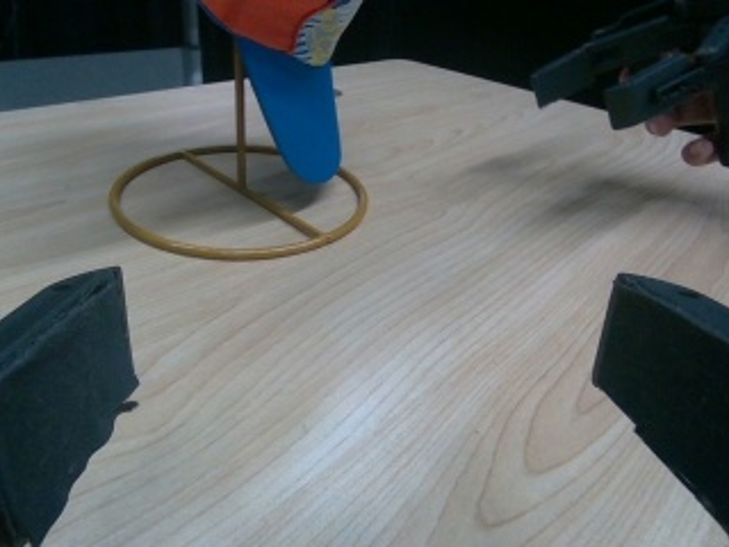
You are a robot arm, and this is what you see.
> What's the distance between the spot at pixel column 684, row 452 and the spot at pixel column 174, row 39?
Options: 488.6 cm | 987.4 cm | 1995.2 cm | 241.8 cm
241.8 cm
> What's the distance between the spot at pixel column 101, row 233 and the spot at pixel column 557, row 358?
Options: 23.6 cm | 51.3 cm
23.6 cm
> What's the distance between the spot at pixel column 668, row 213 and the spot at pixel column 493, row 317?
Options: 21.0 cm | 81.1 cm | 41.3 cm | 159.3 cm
21.0 cm
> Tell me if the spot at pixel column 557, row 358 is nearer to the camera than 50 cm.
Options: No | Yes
Yes
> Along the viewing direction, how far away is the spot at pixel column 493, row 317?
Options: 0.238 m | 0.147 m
0.238 m
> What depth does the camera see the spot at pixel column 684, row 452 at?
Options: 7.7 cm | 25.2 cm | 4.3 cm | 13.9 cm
7.7 cm
